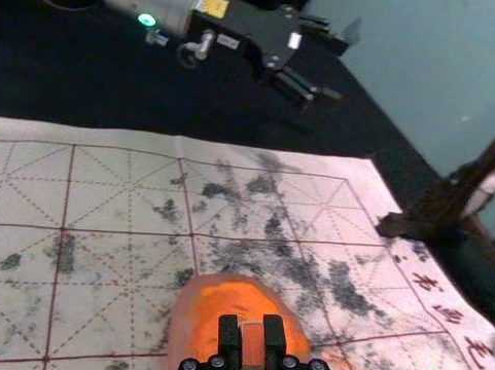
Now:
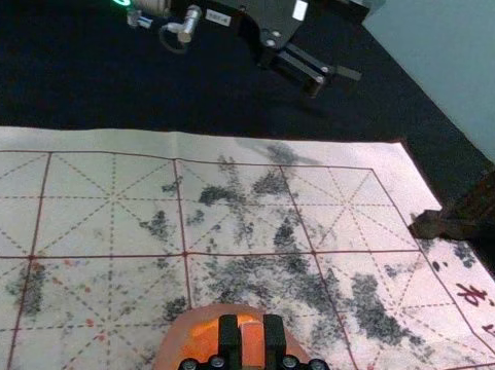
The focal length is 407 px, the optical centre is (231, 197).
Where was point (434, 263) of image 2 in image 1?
[396, 256]
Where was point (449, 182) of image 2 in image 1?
[409, 194]
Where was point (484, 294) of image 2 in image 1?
[435, 282]
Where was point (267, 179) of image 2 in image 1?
[258, 181]
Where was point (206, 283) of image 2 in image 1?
[210, 258]
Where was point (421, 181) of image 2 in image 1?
[386, 191]
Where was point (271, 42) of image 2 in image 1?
[271, 64]
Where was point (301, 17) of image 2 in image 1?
[295, 47]
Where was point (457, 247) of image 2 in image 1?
[414, 245]
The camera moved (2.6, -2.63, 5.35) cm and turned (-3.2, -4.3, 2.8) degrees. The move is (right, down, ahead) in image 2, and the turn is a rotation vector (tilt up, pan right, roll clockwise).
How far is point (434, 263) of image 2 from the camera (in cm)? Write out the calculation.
Same point in image 1: (396, 256)
Lens distortion: small
Without the rotation = (396, 256) rotated by (3.2, 4.3, -2.8) degrees = (434, 225)
Disparity in y = 225 − 263 = -38 px
Pixels from centre = 225 − 197 = 28 px
Depth = (focal length × move down − pixels from centre × move ahead) ÷ disparity = (407 × (-2.63) − 28 × 5.35) ÷ (-38) = (-1070.41 − 149.8) ÷ (-38) = -1220.21 ÷ (-38) = 32.1 cm
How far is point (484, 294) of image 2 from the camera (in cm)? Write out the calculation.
Same point in image 1: (435, 282)
Lens distortion: small
Without the rotation = (435, 282) rotated by (3.2, 4.3, -2.8) degrees = (476, 250)
Disparity in y = 250 − 294 = -44 px
Pixels from centre = 250 − 197 = 53 px
Depth = (focal length × move down − pixels from centre × move ahead) ÷ disparity = (407 × (-2.63) − 53 × 5.35) ÷ (-44) = (-1070.41 − 283.55) ÷ (-44) = -1353.96 ÷ (-44) = 30.8 cm
